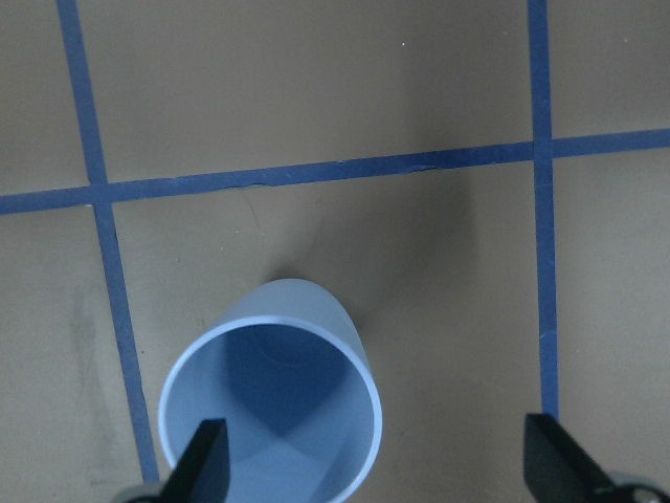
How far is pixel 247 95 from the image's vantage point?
0.25 m

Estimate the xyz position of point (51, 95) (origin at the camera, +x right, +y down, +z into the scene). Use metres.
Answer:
(-0.148, -0.078, 0.246)

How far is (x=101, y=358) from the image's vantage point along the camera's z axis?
273 mm

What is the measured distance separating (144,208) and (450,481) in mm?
235

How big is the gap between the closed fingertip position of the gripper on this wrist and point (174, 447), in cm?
7.4

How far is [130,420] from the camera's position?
28.0 centimetres

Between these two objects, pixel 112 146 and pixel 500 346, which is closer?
pixel 112 146

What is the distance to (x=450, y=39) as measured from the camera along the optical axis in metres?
0.24

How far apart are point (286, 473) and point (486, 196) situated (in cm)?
16.7

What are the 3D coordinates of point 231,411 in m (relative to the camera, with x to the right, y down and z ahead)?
(-0.052, 0.077, 0.228)

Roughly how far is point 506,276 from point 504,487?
0.13 metres

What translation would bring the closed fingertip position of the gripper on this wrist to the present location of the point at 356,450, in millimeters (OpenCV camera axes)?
(-5, 19, 30)

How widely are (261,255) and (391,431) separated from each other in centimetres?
12.7

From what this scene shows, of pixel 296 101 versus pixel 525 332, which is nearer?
pixel 296 101

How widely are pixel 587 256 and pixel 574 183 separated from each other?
0.133 ft

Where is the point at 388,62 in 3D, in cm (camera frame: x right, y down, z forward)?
(2.4, -9.4, 24.4)

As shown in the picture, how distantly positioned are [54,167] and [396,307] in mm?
196

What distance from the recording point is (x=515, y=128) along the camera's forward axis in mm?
251

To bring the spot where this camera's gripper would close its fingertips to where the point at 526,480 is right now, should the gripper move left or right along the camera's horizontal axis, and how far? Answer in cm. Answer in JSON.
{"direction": "right", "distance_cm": 4.5}

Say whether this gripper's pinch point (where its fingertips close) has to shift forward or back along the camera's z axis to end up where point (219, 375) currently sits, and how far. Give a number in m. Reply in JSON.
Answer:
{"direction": "forward", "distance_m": 0.073}

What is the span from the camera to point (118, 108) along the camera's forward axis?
0.25 metres

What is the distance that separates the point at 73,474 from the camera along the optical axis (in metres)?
0.29

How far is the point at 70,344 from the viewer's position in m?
0.27

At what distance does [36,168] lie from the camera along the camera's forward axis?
253mm
